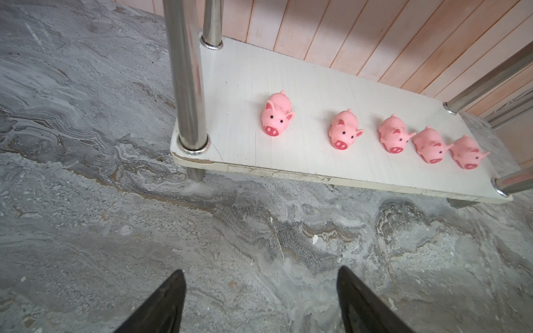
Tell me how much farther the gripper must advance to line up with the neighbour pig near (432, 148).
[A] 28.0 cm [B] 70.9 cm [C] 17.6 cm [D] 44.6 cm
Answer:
C
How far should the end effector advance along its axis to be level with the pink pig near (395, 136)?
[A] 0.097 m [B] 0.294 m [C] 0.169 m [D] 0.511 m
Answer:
C
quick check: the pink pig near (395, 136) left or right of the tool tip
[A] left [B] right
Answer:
B
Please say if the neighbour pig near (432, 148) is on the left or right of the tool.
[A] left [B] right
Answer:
B
